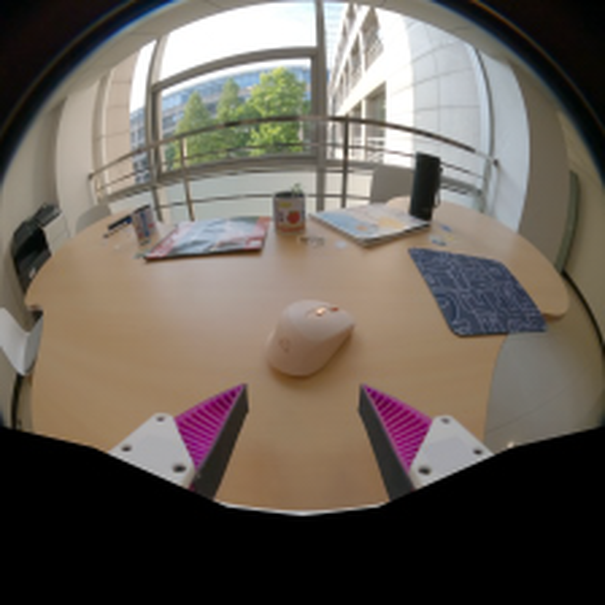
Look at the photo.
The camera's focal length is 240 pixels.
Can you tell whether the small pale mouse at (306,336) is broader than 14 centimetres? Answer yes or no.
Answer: No.
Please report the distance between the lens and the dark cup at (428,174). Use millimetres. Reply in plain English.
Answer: The range from the camera to the dark cup at (428,174) is 543 millimetres.
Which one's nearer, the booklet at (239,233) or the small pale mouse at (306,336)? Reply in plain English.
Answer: Of the two, the booklet at (239,233) and the small pale mouse at (306,336), the one nearest the camera is the small pale mouse.
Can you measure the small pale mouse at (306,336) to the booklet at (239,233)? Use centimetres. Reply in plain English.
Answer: The booklet at (239,233) lies at a distance from the small pale mouse at (306,336) of about 35.8 centimetres.
